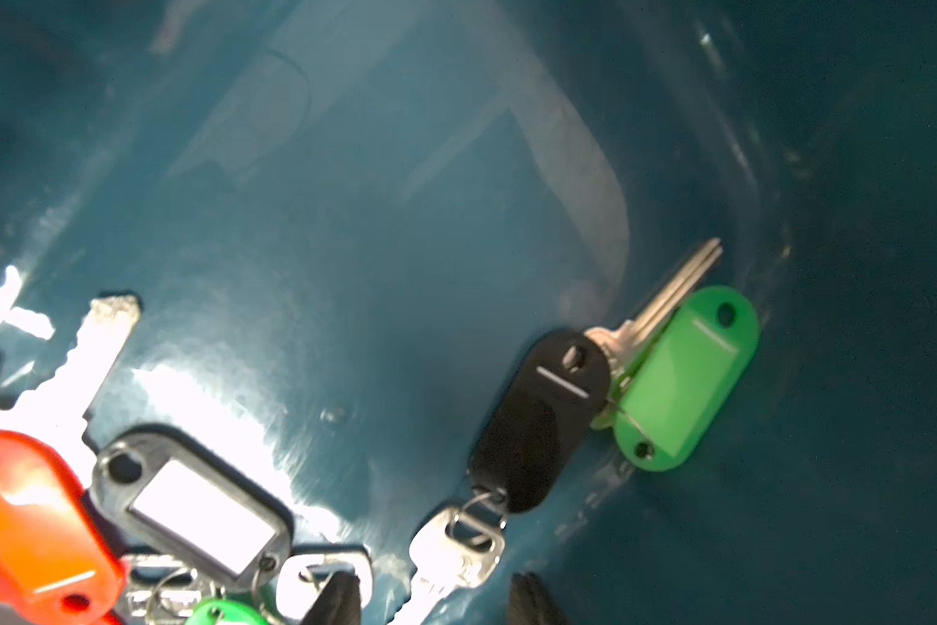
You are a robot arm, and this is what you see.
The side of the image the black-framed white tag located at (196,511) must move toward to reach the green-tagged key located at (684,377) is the right.
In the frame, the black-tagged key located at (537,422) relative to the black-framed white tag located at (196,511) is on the right.
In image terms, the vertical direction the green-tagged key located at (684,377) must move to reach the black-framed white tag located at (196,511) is down.
